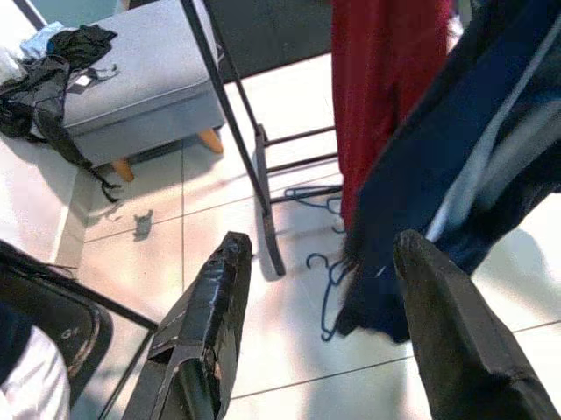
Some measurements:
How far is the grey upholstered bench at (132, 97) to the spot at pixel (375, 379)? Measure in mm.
About 891 millimetres
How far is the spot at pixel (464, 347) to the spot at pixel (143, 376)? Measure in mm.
About 58 millimetres
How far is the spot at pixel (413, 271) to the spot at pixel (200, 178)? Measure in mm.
About 1150 millimetres
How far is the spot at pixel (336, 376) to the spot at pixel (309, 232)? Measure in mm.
About 369 millimetres
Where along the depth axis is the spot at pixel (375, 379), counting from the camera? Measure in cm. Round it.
About 75 centimetres
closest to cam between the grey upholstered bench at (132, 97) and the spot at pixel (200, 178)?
The grey upholstered bench at (132, 97)
